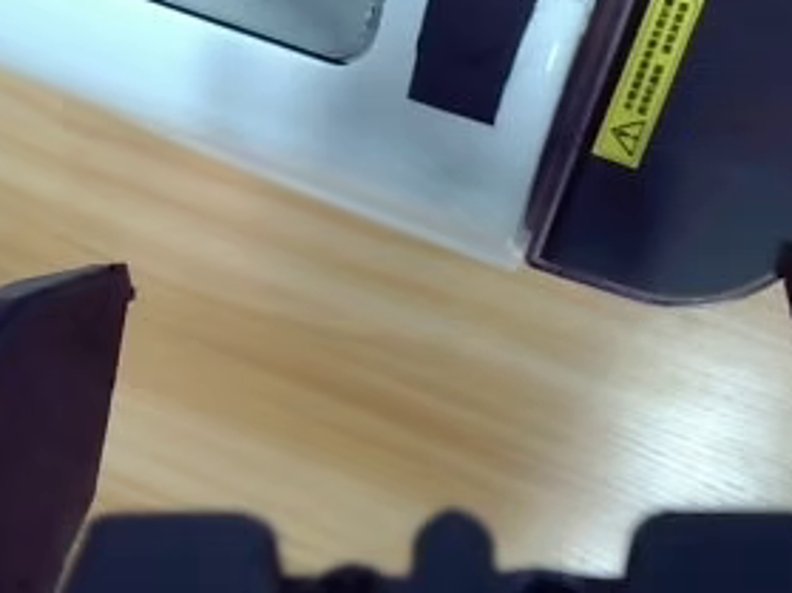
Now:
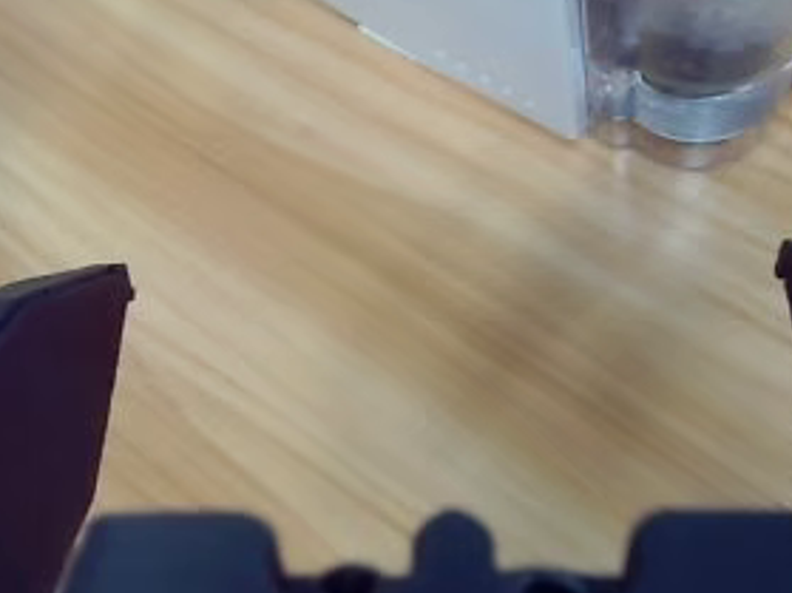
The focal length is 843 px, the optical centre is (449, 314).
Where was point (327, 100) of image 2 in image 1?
[284, 253]
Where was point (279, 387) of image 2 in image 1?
[326, 532]
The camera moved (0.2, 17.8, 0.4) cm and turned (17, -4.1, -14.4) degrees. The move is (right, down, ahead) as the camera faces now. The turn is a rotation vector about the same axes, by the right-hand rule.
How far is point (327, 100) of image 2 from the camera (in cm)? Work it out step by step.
Match in image 1: (284, 253)
Lens distortion: small
Corrected for the turn = (284, 253) rotated by (-17, 4.1, 14.4) degrees = (332, 471)
Shift in y = 471 - 100 = 371 px
Pixels from centre = 471 - 314 = 157 px
Depth = (focal length * move down - pixels from centre * move ahead) / shift = (843 * 17.8 - 157 * 0.4) / 371 = (15005.4 - 62.8) / 371 = 14942.6 / 371 = 40.3 cm
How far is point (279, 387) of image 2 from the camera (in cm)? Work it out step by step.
Match in image 1: (326, 532)
Lens distortion: small
Corrected for the turn = (326, 532) rotated by (-17, 4.1, 14.4) degrees = (285, 787)
Shift in y = 787 - 387 = 400 px
Pixels from centre = 787 - 314 = 473 px
Depth = (focal length * move down - pixels from centre * move ahead) / shift = (843 * 17.8 - 473 * 0.4) / 400 = (15005.4 - 189.2) / 400 = 14816.2 / 400 = 37.0 cm
